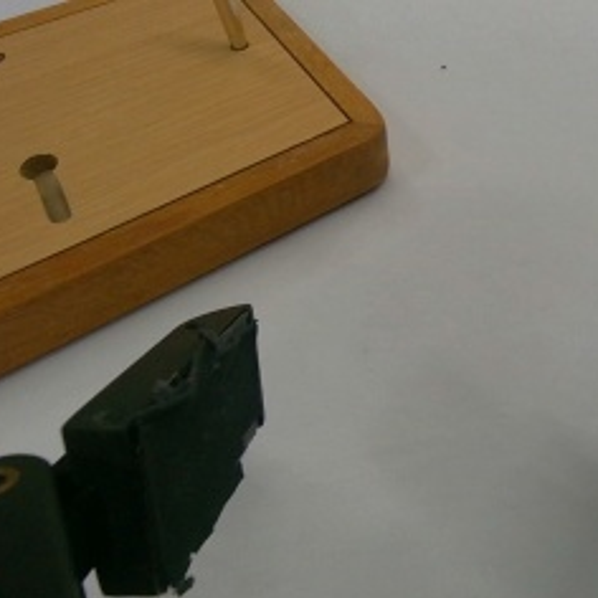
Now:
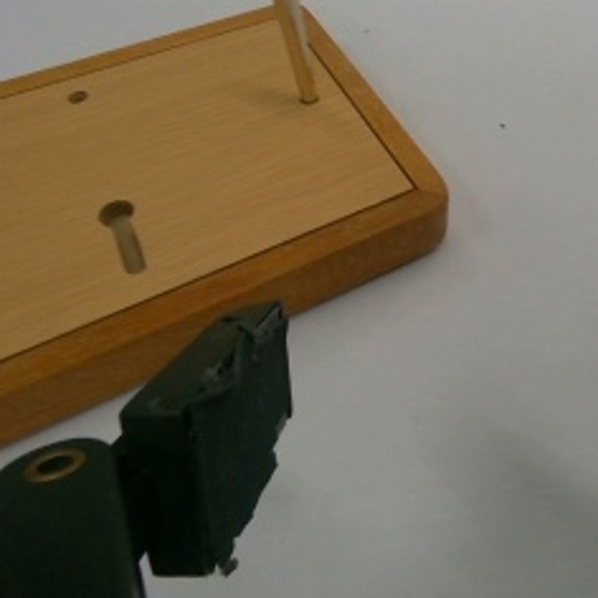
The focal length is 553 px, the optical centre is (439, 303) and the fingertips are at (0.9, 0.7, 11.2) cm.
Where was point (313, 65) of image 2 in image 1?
[242, 14]
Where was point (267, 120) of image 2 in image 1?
[195, 68]
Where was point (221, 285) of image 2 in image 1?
[151, 226]
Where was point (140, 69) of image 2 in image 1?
[62, 29]
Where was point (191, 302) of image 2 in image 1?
[119, 245]
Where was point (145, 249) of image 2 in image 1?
[70, 198]
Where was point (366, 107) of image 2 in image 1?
[297, 49]
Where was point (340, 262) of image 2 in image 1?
[277, 198]
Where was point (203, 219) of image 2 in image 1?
[131, 165]
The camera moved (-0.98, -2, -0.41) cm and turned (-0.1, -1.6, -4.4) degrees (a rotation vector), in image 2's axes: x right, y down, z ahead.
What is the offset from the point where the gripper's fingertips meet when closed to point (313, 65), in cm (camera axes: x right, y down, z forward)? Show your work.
In image 1: (242, 14)
Lens distortion: small
Corrected for the turn = (242, 14) rotated by (0.1, 1.6, 4.4) degrees = (282, 2)
Parallax in y = 2 - 65 = -63 px
Pixels from centre = 2 - 303 = -301 px
Depth = (focal length · move down - pixels from centre · move ahead) / parallax = (553 · (-2) - (-301) · (-0.41)) / (-63) = (-1106 - 123.41) / (-63) = -1229.41 / (-63) = 19.5 cm
Right of the camera = (x - centre x) · depth / focal length = (313 - 439) · 19.5 / 553 = -4.4 cm
Down from the camera = (y - centre y) · depth / focal length = (65 - 303) · 19.5 / 553 = -8.4 cm
Offset = (right, down, depth) - fingertips = (-4.4, -8.4, 19.5) - (0.9, 0.7, 11.2) = (-5.3, -9.1, 8.3) cm
Would closing now pinch that exact spot? no
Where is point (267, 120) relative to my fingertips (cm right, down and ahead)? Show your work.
In image 1: (195, 68)
Lens distortion: small
Corrected for the turn = (195, 68) rotated by (0.1, 1.6, 4.4) degrees = (232, 52)
Parallax in y = 52 - 120 = -68 px
Pixels from centre = 52 - 303 = -251 px
Depth = (focal length · move down - pixels from centre · move ahead) / parallax = (553 · (-2) - (-251) · (-0.41)) / (-68) = (-1106 - 102.91) / (-68) = -1208.91 / (-68) = 17.8 cm
Right of the camera = (x - centre x) · depth / focal length = (267 - 439) · 17.8 / 553 = -5.5 cm
Down from the camera = (y - centre y) · depth / focal length = (120 - 303) · 17.8 / 553 = -5.9 cm
Offset = (right, down, depth) - fingertips = (-5.5, -5.9, 17.8) - (0.9, 0.7, 11.2) = (-6.4, -6.6, 6.6) cm
Would closing now pinch that exact spot? no
